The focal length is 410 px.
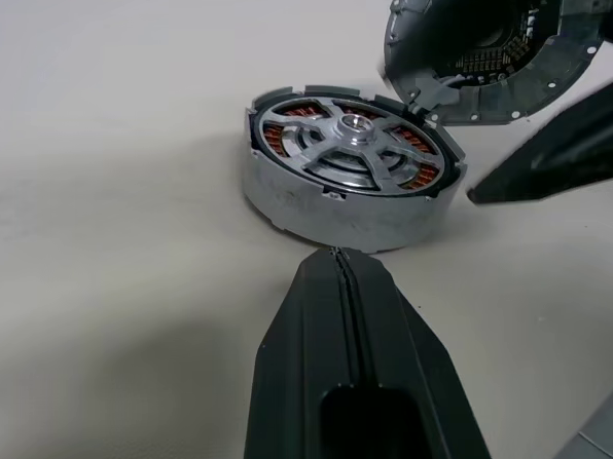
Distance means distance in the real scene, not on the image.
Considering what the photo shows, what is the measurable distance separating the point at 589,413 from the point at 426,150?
0.358 ft

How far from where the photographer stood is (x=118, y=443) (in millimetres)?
92

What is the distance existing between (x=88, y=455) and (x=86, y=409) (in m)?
0.011

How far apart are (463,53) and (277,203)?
0.302 ft

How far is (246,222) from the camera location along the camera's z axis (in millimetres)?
159

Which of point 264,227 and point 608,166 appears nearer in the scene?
point 608,166

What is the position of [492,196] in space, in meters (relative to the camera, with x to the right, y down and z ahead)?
(0.051, -0.009, 0.112)

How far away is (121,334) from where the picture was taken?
11.1 centimetres

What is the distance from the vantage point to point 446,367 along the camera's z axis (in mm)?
63

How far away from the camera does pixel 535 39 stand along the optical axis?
14.1 cm

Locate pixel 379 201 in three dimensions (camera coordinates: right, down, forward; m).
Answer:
(0.025, -0.010, 0.141)

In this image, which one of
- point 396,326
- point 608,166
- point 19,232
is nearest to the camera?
point 396,326

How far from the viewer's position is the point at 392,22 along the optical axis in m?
0.162

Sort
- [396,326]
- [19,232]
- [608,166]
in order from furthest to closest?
[19,232], [608,166], [396,326]

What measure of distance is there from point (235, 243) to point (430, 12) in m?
0.113

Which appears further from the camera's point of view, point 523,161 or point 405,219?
point 405,219

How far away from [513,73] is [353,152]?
66 millimetres

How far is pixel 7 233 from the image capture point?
128 millimetres

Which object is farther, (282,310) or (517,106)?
(517,106)

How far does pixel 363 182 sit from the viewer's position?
14.8 cm

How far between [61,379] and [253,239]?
7.6 centimetres

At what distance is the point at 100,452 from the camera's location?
9.0cm

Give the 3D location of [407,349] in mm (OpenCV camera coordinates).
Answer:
(15, 18, 62)
